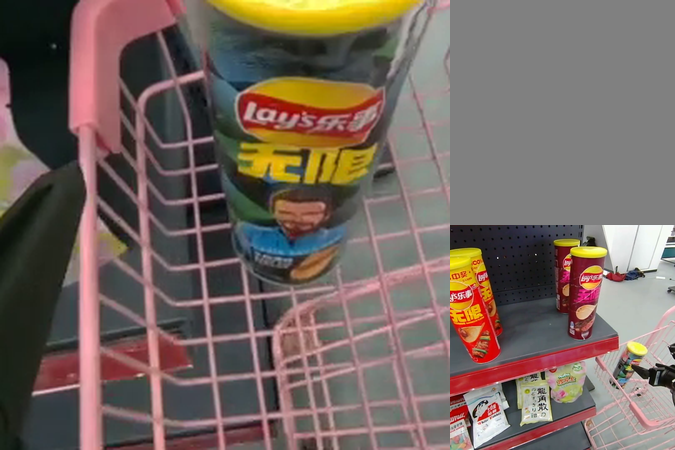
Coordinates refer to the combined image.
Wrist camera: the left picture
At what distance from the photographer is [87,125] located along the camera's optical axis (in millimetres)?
237

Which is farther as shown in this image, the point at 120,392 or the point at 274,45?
the point at 120,392

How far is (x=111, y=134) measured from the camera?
249mm

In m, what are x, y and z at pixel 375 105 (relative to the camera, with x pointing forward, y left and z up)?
(0.165, -0.046, 0.037)

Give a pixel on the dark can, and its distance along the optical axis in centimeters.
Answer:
(304, 150), 18.0 centimeters

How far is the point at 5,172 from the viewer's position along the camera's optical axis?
0.33 metres

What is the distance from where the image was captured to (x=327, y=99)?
153mm

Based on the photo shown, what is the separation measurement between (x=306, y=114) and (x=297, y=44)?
0.03 metres

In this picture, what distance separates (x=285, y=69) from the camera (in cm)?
14.3

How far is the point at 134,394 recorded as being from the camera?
0.78 metres

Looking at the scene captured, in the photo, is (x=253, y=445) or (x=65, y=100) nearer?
(x=65, y=100)

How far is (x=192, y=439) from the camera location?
796mm

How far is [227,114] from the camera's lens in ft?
0.58

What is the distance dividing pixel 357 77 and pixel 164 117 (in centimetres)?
36.9

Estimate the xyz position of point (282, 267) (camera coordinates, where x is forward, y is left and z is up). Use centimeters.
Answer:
(27.9, -3.0, -2.2)

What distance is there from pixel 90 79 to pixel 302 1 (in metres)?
0.14

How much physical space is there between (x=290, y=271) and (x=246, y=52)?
15.9 centimetres

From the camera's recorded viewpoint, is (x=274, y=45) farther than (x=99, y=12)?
No
